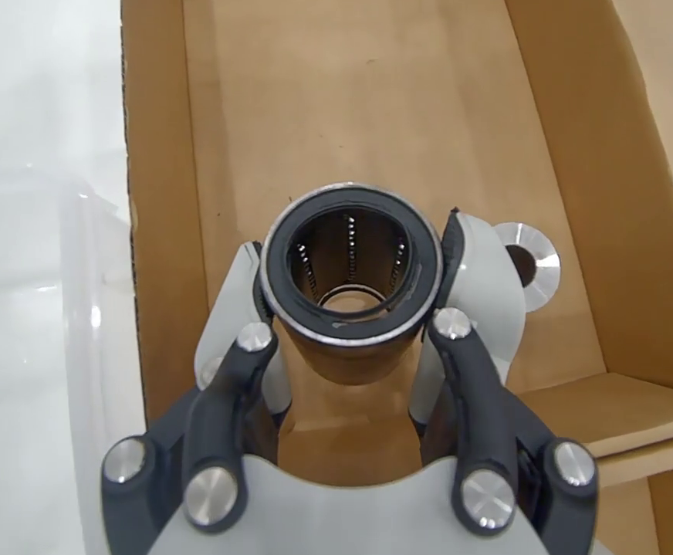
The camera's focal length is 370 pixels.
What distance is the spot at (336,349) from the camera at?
approximately 0.100 metres

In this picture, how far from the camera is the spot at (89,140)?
approximately 0.217 metres

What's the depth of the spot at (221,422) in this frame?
approximately 0.074 metres

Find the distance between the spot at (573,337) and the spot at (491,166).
approximately 0.104 metres

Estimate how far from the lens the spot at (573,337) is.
approximately 0.189 metres

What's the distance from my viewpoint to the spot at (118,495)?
approximately 0.069 metres

